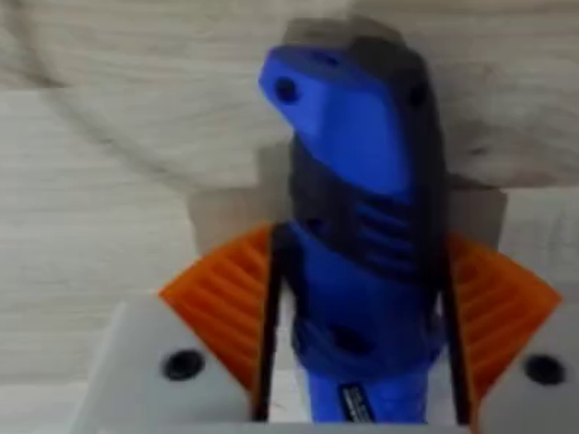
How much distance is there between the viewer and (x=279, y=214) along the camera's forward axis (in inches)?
7.65

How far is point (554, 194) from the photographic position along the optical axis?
0.595 ft

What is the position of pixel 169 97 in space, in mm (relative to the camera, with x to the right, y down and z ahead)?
(-37, -37, 172)

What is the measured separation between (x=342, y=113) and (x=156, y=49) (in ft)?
0.190

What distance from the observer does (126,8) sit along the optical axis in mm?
158

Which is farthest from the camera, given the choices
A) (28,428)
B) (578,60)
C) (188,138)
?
(28,428)

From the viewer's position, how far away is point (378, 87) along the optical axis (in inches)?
5.93

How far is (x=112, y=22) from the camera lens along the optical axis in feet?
0.527

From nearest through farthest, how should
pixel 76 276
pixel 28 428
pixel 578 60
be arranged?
pixel 578 60
pixel 76 276
pixel 28 428

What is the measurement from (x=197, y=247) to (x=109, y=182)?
38 millimetres

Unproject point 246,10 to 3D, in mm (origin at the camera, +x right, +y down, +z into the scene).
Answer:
(-12, -58, 155)

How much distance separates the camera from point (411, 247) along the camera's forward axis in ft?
0.548

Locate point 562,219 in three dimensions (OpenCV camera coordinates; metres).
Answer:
(0.100, 0.001, 0.187)

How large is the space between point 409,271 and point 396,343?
2.8cm

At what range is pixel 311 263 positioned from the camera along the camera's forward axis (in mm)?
176

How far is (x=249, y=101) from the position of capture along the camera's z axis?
171 millimetres

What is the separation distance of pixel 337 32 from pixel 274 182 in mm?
55

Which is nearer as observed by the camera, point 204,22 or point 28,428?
point 204,22

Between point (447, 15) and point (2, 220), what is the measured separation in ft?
0.548

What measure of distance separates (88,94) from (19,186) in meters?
0.046

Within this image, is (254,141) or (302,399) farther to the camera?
(302,399)

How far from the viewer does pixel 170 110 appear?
0.573 feet

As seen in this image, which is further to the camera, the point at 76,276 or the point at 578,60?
the point at 76,276
